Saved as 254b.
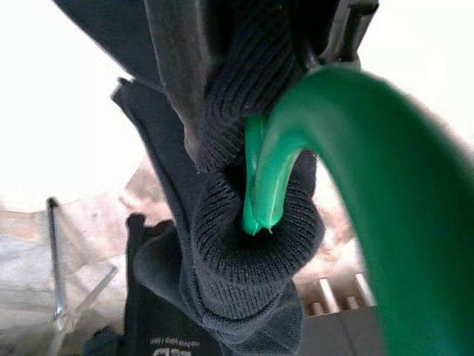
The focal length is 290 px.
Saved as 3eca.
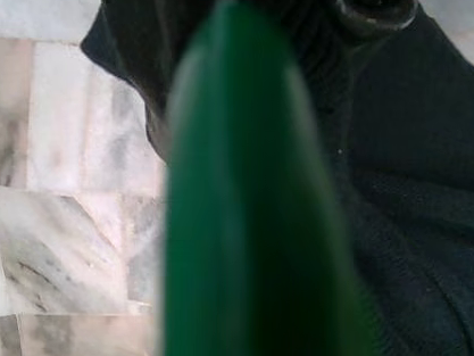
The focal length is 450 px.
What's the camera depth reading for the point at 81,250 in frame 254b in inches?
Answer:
46.4
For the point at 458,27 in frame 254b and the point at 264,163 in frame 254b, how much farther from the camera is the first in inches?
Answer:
27.9
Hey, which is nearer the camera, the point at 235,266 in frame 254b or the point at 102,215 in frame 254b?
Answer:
point at 235,266 in frame 254b
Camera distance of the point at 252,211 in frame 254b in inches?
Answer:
3.1
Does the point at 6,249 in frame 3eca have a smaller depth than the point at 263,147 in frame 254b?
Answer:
No.
